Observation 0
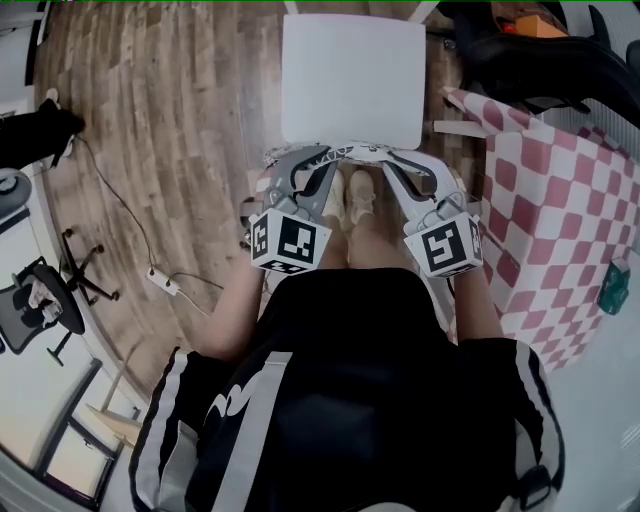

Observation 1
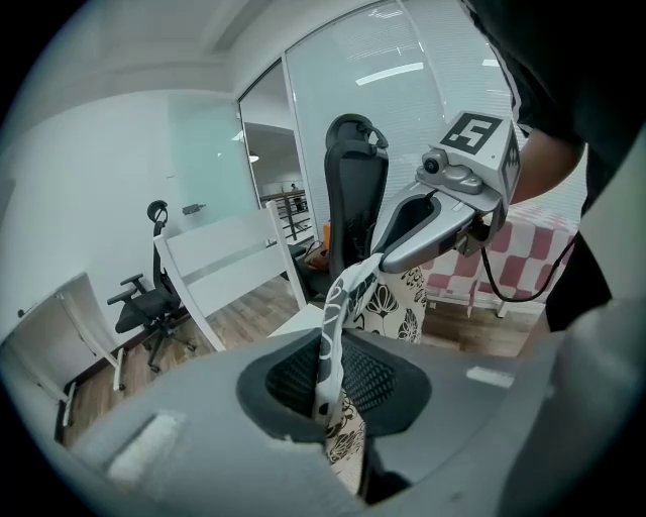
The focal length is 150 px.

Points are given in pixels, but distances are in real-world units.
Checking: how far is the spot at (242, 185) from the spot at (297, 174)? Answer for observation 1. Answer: 1.31 meters
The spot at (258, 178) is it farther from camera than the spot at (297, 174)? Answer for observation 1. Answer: No
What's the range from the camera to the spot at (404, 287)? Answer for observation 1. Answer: 0.16 meters
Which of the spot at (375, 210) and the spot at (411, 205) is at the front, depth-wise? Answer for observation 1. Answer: The spot at (411, 205)
